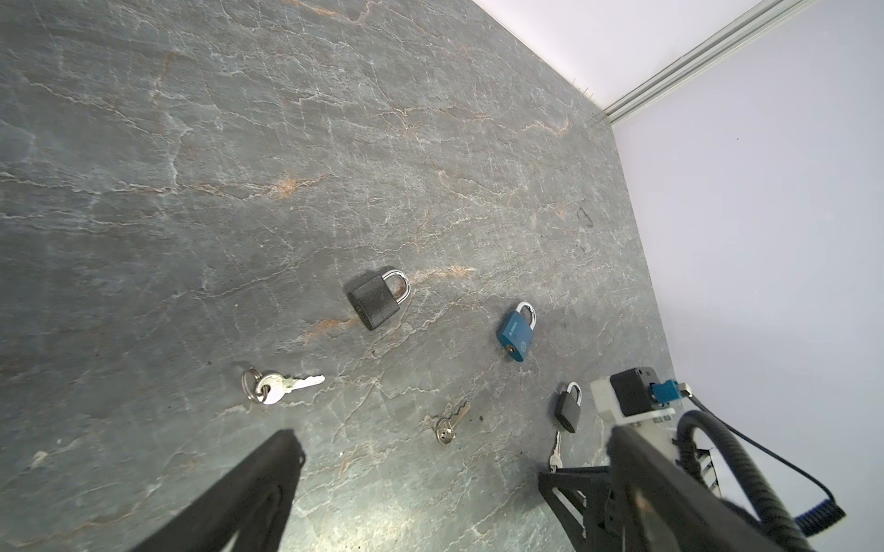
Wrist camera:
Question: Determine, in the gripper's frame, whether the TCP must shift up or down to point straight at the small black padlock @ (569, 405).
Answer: down

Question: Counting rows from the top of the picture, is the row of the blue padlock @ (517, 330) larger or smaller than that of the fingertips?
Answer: Smaller

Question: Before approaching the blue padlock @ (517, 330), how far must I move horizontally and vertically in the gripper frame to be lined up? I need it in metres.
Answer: right by 0.076, down by 0.109

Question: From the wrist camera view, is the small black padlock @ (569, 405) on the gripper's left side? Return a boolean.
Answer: False

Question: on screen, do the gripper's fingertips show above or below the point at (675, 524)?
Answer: Above

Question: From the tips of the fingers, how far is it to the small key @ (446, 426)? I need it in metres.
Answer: 0.180

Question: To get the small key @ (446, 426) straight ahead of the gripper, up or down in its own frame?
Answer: down

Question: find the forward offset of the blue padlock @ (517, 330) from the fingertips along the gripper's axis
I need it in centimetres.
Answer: 20.2

